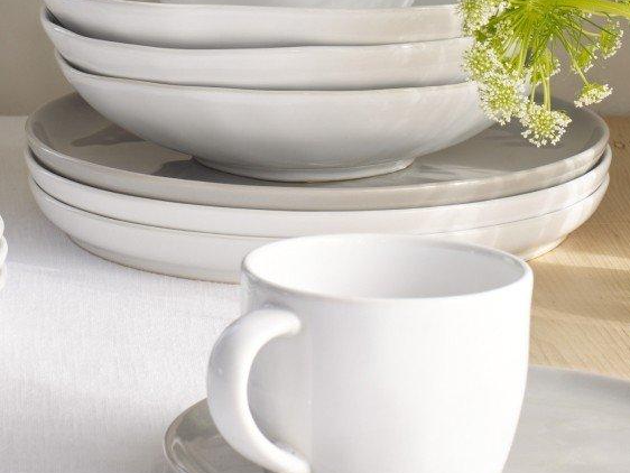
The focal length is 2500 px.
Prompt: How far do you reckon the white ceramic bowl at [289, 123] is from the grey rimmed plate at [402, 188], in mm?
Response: Around 62 millimetres

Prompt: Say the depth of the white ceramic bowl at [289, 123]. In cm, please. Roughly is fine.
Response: Around 120 centimetres

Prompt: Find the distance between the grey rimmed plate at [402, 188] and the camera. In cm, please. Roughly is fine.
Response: Around 120 centimetres

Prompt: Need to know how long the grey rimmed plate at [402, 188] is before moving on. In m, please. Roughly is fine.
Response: Around 0.28 metres

